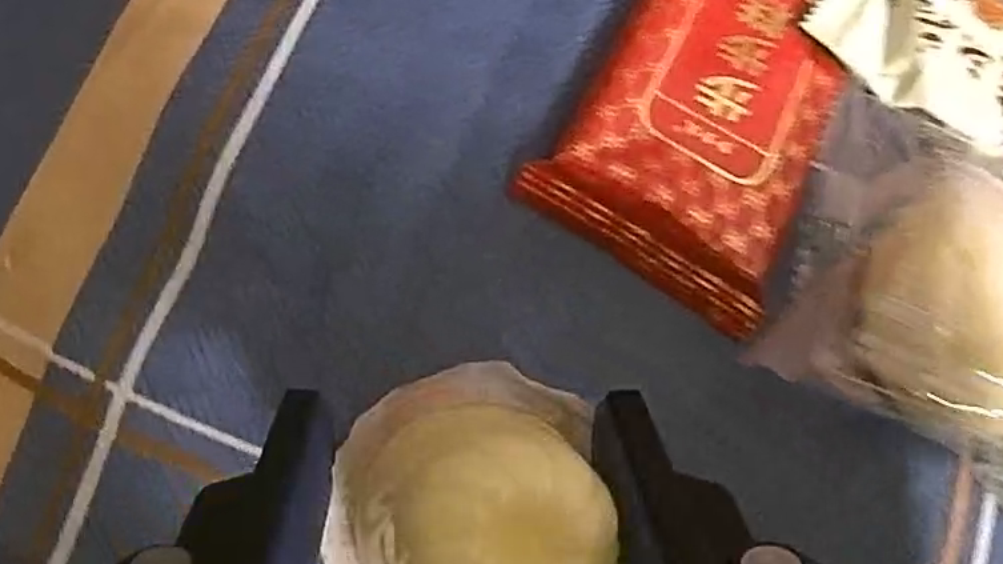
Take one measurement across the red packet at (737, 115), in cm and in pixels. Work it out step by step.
True size: about 5.3 cm
Edge pixels: (617, 42), (811, 160)
Size in the image = sqrt((811 - 617)^2 + (160 - 42)^2) = 227 px
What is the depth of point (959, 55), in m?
0.18
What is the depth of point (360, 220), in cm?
17.5
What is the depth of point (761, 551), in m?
0.08
